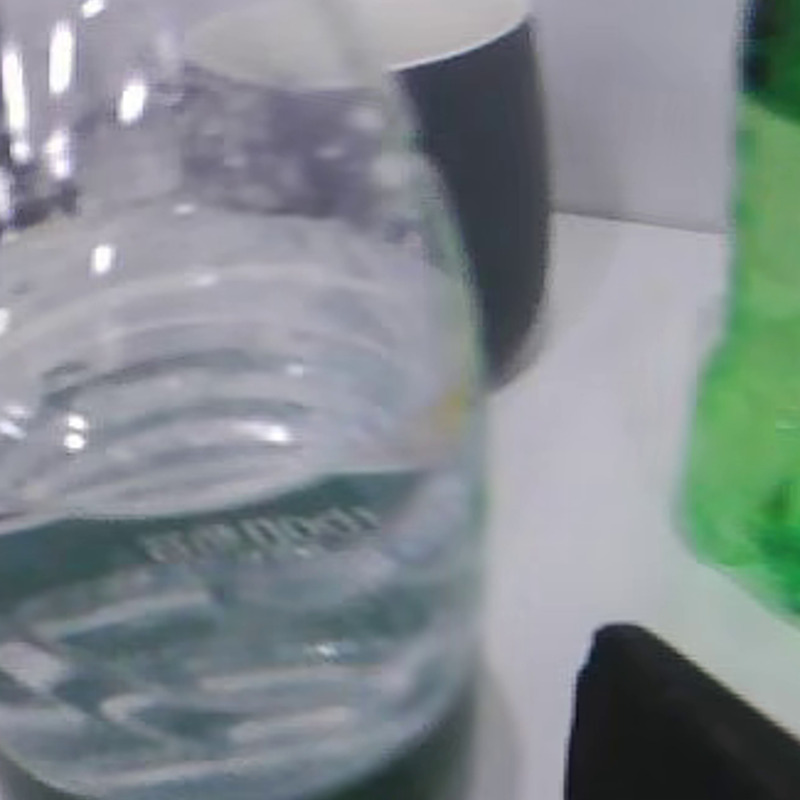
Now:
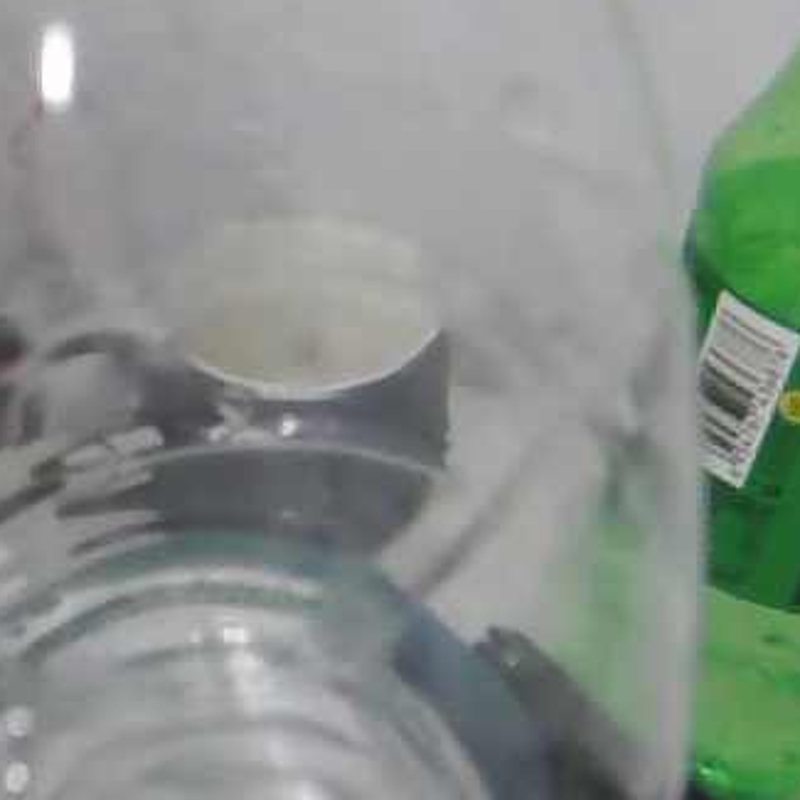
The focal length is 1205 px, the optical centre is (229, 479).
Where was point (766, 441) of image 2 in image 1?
out of view
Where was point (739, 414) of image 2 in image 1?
out of view
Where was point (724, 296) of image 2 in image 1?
out of view
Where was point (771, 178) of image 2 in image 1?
out of view
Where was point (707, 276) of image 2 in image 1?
out of view
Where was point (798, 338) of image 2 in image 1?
out of view
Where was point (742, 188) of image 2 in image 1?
out of view
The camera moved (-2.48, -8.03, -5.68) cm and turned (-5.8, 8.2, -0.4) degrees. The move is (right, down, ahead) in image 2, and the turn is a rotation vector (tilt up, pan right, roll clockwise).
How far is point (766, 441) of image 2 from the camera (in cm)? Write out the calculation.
Same point in image 1: out of view, so can't triangulate
Depth ≈ 20.1 cm
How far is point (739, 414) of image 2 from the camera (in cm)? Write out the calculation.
Same point in image 1: out of view, so can't triangulate
Depth ≈ 20.3 cm
